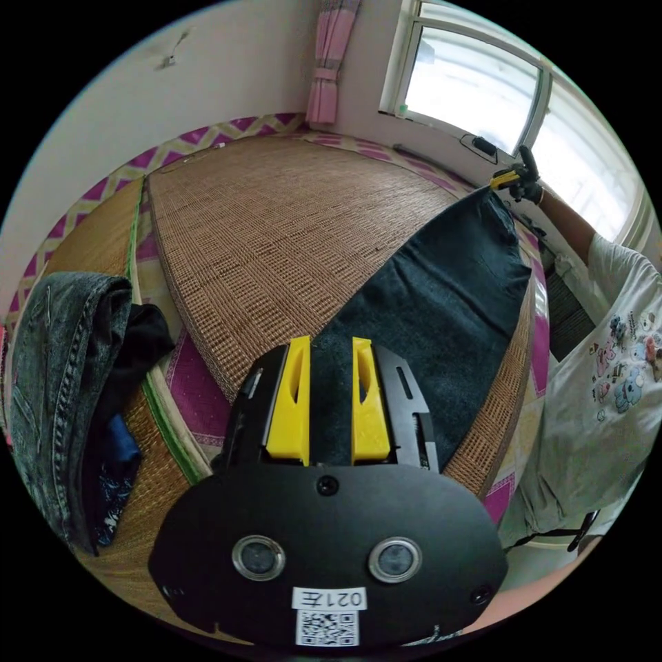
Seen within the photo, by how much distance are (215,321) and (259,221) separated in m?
0.24

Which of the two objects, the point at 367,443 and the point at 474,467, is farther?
the point at 474,467

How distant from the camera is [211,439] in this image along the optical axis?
0.17 m

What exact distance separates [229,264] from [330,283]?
163mm

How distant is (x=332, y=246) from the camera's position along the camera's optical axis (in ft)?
1.01

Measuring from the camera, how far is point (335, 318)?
24.2 cm

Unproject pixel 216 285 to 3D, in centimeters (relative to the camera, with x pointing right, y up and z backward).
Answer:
(-17.0, 7.5, -24.4)

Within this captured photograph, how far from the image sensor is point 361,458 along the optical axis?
0.06m

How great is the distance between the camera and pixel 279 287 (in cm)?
25.5

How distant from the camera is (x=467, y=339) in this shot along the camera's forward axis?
0.25 m

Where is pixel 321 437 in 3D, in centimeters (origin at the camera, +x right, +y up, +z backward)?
(-1.2, -9.8, -17.5)

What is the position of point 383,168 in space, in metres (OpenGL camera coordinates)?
(0.203, 0.699, -0.610)

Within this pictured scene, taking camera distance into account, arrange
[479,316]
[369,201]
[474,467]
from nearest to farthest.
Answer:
[474,467] < [479,316] < [369,201]

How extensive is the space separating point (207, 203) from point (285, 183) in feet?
0.73

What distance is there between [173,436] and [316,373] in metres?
0.17

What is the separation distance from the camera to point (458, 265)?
323 mm

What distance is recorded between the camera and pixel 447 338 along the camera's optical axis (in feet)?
0.81

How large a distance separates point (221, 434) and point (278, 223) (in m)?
0.36

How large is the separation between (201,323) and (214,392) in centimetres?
8.8

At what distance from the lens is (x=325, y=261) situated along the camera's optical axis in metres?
0.29

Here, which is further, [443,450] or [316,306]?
[316,306]

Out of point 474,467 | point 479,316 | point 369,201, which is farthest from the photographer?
point 369,201
